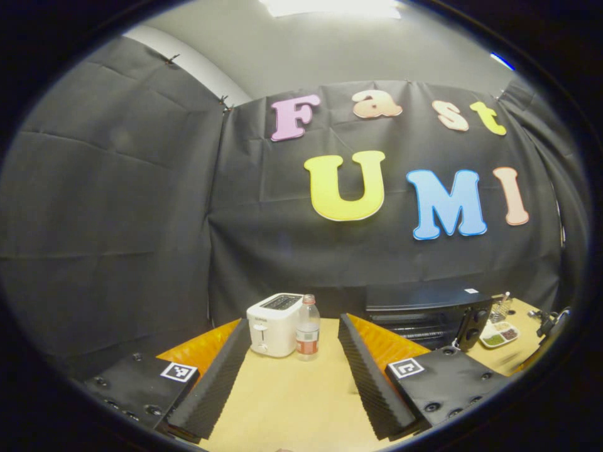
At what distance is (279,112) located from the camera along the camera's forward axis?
3.473 feet

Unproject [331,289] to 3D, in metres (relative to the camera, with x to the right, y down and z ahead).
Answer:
(0.129, 0.304, 0.802)

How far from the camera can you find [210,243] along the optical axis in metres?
0.91

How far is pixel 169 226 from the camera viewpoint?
0.69m

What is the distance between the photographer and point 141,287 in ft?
1.74

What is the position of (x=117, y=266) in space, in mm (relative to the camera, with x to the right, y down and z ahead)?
(-616, 154, 452)

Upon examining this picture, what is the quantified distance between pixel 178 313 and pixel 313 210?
77.2 cm

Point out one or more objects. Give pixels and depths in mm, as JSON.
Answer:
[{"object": "bottle", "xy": [308, 327], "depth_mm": 466}, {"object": "toaster", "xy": [274, 324], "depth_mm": 474}]

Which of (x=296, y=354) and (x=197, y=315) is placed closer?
(x=296, y=354)

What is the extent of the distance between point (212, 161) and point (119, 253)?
74.7 cm

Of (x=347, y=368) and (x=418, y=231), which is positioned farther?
(x=418, y=231)

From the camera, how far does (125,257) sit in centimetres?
48.7

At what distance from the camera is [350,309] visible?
2.557 ft

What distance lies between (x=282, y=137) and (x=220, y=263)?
0.83 metres

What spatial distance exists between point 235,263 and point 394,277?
0.72 m

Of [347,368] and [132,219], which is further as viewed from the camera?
[132,219]

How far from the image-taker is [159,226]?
2.132 ft

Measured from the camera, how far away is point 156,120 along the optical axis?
621 millimetres
